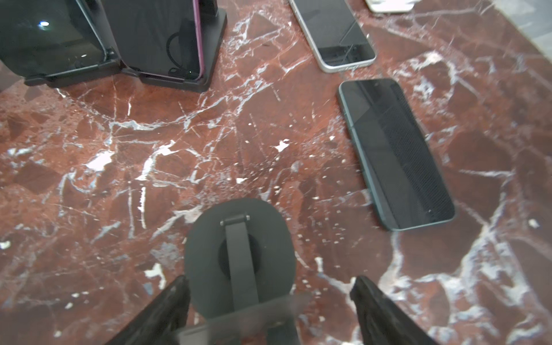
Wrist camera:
**how far away is the surface at (210, 185) from the camera in this shot**
16.7 centimeters

**What's the camera's distance to the surface at (208, 28)?**
22.0 centimeters

**How far away does the surface at (482, 312) sit from the point where this was shot?**
15.1 centimeters

**The surface at (390, 167) is how far from the camera?**
18.2 centimeters

